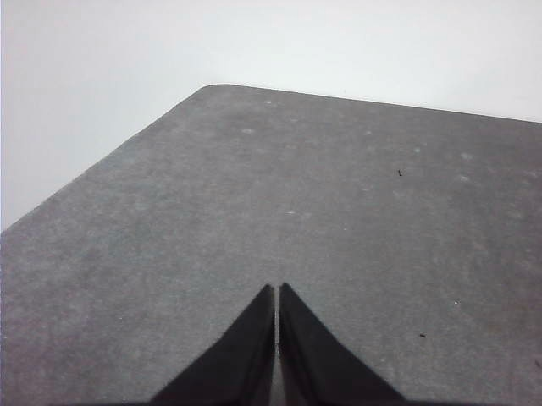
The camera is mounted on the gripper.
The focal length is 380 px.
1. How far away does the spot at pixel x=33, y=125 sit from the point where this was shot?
Somewhere near 793 mm.
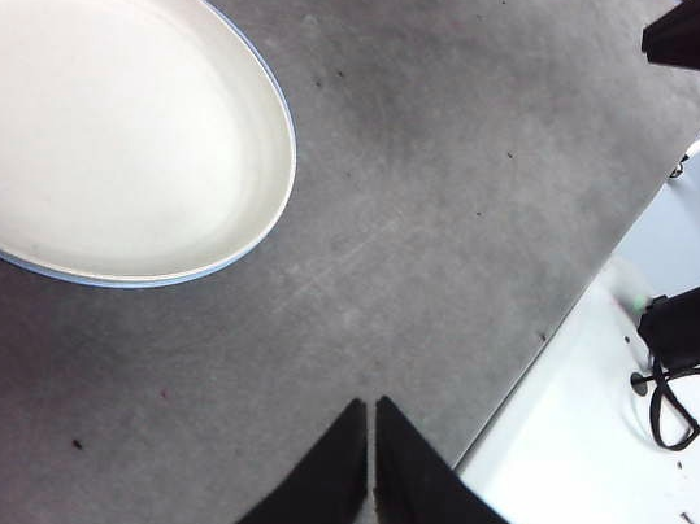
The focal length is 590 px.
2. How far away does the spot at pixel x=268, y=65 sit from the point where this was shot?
Somewhere near 404 mm.
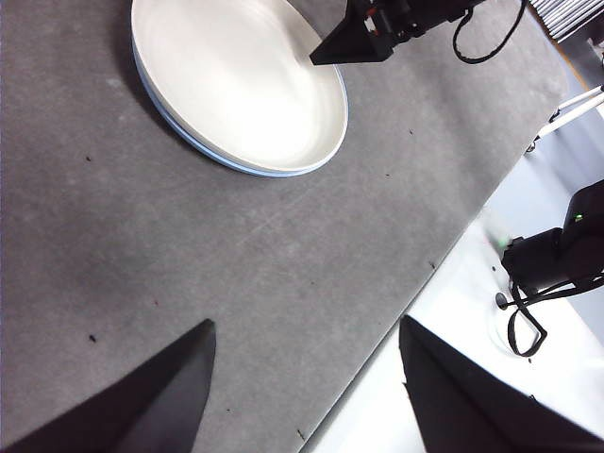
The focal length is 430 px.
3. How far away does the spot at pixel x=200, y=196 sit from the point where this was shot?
Somewhere near 334 mm.
